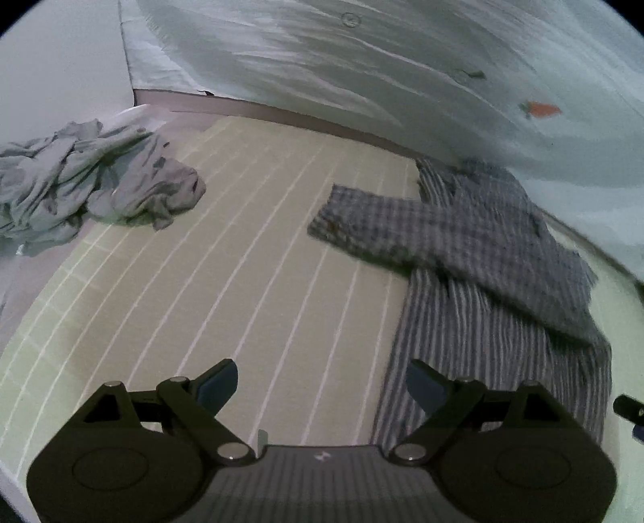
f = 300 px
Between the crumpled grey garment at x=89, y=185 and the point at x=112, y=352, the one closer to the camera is the point at x=112, y=352.
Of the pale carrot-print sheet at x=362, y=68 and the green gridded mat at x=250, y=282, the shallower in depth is the green gridded mat.
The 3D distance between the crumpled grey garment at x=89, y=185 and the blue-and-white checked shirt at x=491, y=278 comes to 510 millimeters.
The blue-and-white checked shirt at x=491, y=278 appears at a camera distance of 285 millimeters.
